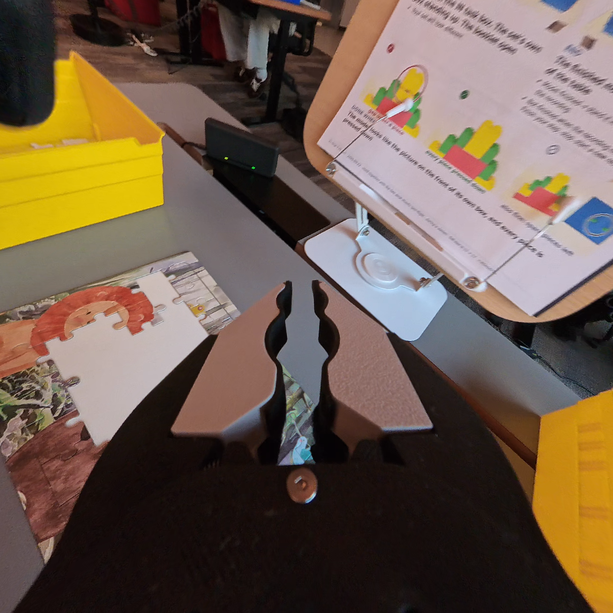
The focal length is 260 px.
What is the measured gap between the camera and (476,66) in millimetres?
216

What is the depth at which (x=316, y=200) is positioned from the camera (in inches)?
19.63

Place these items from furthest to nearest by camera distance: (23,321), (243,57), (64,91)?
(243,57) > (64,91) > (23,321)

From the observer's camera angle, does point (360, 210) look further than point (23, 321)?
Yes

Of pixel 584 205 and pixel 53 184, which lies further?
pixel 53 184

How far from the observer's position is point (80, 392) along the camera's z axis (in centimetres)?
22.7

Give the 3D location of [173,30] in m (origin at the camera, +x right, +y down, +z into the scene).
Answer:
(-1.451, -3.002, 2.800)

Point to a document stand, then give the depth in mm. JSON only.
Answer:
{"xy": [374, 275], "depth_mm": 406}

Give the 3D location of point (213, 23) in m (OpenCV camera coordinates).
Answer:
(-0.890, -2.698, 2.452)

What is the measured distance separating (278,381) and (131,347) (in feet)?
0.813

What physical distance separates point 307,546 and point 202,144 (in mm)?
604

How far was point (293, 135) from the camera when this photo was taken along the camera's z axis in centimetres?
221.1

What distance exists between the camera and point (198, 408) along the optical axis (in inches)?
2.72

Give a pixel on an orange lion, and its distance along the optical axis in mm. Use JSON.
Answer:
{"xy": [89, 311], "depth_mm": 266}

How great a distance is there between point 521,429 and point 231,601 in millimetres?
432

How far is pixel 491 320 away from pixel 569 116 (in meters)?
1.676

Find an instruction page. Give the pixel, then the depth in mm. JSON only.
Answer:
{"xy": [464, 132], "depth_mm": 231}

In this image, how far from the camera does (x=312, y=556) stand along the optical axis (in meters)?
0.042

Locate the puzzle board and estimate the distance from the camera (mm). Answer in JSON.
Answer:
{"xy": [126, 361], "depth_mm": 250}

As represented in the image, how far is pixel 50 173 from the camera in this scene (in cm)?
25.5

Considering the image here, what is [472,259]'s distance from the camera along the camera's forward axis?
246 millimetres
